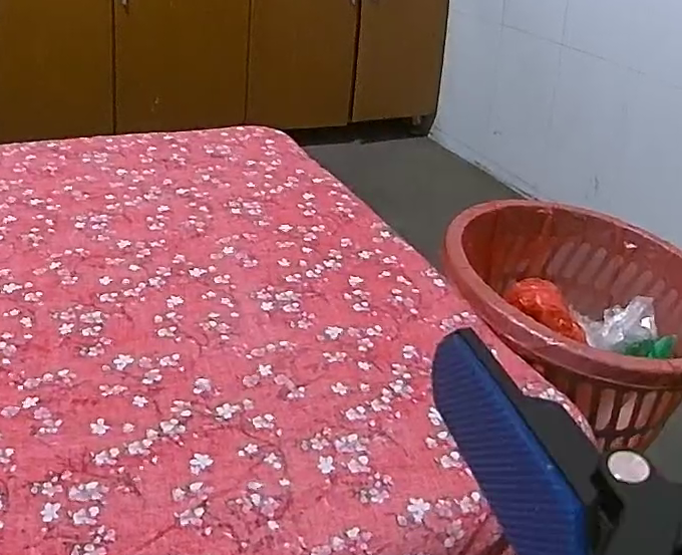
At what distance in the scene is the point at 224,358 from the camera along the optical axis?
14.00 inches

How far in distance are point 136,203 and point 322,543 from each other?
0.357m

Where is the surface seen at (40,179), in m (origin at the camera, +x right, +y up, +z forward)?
(-0.281, 0.088, 0.527)

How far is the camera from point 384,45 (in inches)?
77.68

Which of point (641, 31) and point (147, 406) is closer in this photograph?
point (147, 406)

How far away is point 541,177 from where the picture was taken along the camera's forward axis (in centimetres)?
181.8

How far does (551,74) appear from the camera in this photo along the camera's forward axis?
168.4cm

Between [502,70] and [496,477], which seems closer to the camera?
[496,477]

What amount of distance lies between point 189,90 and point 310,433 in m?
1.631

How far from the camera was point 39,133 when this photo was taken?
5.266 ft

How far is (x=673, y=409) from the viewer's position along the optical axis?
44.3cm

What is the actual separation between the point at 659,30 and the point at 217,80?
1.285 m

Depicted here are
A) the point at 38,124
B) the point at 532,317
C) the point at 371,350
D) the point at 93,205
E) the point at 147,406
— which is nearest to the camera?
the point at 147,406

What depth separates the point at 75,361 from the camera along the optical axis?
0.331 m

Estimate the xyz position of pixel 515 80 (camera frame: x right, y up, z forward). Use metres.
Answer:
(0.568, 0.579, 1.824)

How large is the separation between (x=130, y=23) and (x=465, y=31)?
44.06 inches

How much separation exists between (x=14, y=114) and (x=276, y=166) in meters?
1.307

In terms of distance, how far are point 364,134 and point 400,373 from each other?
191.8 centimetres

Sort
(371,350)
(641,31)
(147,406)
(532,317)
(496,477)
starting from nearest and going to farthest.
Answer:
(496,477)
(147,406)
(371,350)
(532,317)
(641,31)

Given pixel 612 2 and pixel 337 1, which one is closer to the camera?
pixel 612 2

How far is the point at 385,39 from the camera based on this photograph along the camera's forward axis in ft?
6.437

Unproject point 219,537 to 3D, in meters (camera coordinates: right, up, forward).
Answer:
(-0.047, -0.116, 0.253)

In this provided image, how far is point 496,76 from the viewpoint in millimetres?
1899
